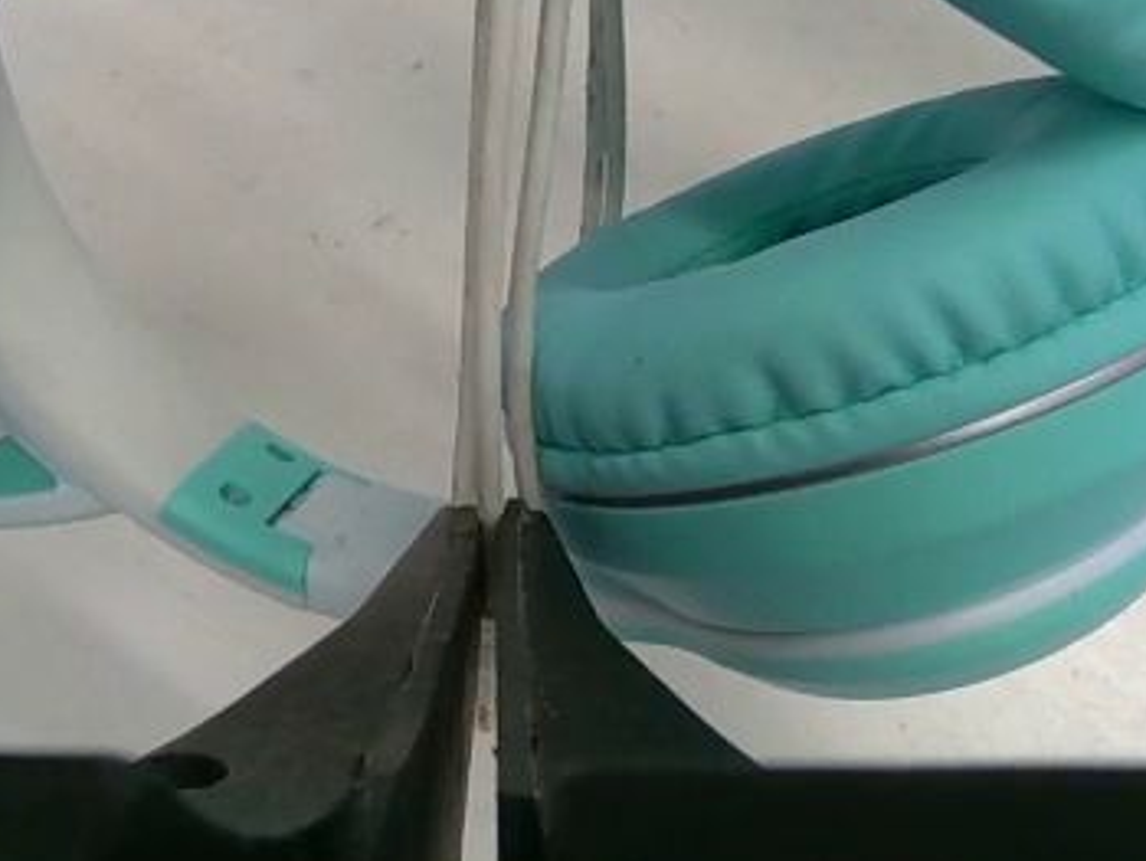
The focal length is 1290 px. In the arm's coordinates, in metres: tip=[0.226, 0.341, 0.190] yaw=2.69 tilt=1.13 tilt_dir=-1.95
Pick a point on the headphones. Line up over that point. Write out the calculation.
Headphones: pixel (859, 417)
Going straight down, the gripper lands at: (629, 635)
Gap right in the image ≈ 0.042 m
Gap up in the image ≈ 0.010 m
Image right, in the arm's axes = (cos(yaw), sin(yaw)) = (cos(2.69), sin(2.69)) = (-0.900, 0.436)
Image up, in the arm's axes = (-sin(yaw), cos(yaw)) = (-0.436, -0.900)
Move = gap right * image right + gap up * image up = 0.042 * (-0.900, 0.436) + 0.010 * (-0.436, -0.900) = (-0.042, 0.009) m
New position = tip + move = (0.226, 0.341) + (-0.042, 0.009) = (0.184, 0.350) m
Length of the move = sqrt((-0.042)^2 + 0.009^2) = 0.043 m
Lined up before moving (within 0.02 m)? 0.043 >= 0.02, so no
